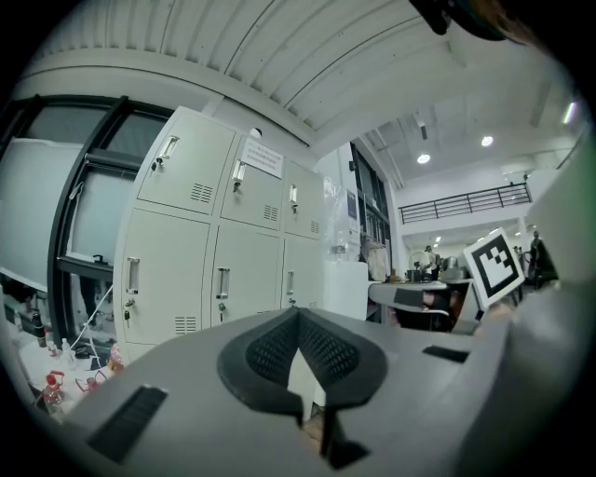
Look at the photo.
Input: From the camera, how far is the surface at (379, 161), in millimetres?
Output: Around 4289 mm.
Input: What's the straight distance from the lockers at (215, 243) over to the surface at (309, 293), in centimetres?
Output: That's roughly 51.0 cm.
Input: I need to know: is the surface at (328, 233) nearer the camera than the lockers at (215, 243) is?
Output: no
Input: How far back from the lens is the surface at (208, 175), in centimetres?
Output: Looks like 44.9 cm.
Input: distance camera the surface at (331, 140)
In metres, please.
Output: It's about 1.427 m away.
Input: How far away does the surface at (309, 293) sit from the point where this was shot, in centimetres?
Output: 70.7 cm, roughly.
